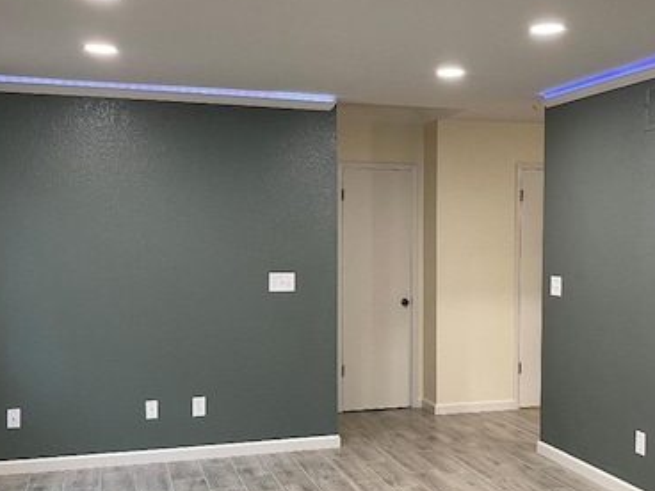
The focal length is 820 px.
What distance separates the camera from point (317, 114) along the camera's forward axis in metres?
5.75

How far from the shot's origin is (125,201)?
546 cm

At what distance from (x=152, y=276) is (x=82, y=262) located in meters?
0.43

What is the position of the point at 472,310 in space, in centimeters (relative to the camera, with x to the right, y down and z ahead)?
(122, 54, 681)

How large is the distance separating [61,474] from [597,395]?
3360 mm

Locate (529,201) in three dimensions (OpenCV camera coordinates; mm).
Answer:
(1724, -373, 6928)

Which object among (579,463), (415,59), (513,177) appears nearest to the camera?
(415,59)

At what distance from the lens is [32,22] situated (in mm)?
3733

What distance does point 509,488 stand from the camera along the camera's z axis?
4.78 m

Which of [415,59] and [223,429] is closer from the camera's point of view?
[415,59]

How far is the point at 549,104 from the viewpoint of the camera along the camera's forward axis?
5370mm

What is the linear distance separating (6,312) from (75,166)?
100cm

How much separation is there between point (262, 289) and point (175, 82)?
4.80 feet

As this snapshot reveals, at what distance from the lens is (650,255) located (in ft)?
14.1

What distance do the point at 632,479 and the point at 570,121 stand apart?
222 cm

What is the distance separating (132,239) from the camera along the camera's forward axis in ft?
18.0

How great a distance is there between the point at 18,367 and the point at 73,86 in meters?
1.78

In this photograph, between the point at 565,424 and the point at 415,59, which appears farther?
the point at 565,424

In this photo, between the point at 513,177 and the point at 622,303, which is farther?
the point at 513,177

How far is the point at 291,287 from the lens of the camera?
226 inches

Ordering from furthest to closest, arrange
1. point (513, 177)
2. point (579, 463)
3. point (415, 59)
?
point (513, 177) > point (579, 463) > point (415, 59)

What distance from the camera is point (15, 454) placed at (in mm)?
5294

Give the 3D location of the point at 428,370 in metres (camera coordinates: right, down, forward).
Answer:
(0.87, 1.08, 7.01)
